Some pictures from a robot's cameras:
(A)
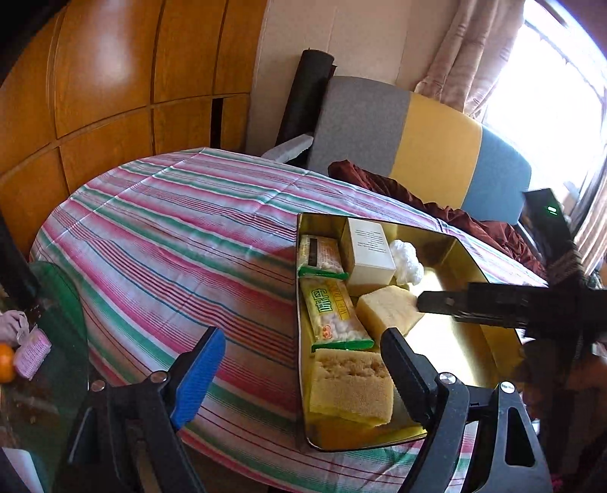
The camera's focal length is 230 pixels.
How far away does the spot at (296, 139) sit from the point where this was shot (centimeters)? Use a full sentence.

The camera is separated from the spot at (296, 139) by 87.0 centimeters.

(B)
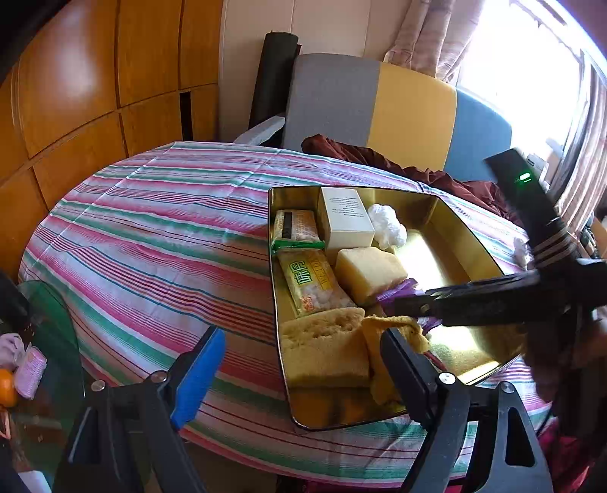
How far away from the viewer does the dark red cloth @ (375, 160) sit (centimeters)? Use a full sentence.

Relative to the camera, the dark red cloth @ (375, 160) sits at a depth of 56.7 centimeters.

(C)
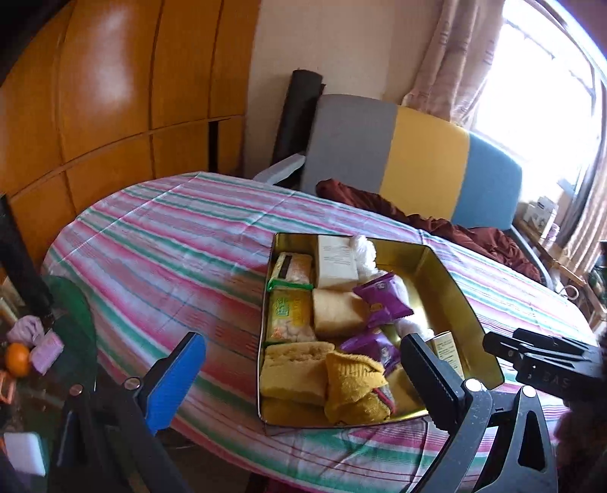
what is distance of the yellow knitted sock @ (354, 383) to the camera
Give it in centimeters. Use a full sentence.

The picture puts the yellow knitted sock @ (354, 383) at a depth of 16.5 centimeters.

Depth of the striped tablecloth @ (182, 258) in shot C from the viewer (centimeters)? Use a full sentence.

Along the camera's viewing axis, the striped tablecloth @ (182, 258) in shot C is 35.5 centimeters out.

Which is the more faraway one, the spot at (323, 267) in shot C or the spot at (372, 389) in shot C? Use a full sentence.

Of the spot at (323, 267) in shot C and the spot at (372, 389) in shot C, the more distant from the viewpoint is the spot at (323, 267) in shot C.

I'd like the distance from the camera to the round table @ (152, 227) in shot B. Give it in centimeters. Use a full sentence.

The distance between the lens and the round table @ (152, 227) in shot B is 29.5 centimeters.

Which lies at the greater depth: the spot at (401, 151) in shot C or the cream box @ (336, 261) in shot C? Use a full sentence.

Between the spot at (401, 151) in shot C and the cream box @ (336, 261) in shot C, the one lying at greater depth is the spot at (401, 151) in shot C.

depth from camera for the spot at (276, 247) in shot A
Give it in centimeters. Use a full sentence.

Seen from the camera, the spot at (276, 247) in shot A lies at a depth of 32.3 centimeters.

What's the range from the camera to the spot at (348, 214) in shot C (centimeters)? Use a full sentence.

The depth of the spot at (348, 214) in shot C is 53.8 centimeters.

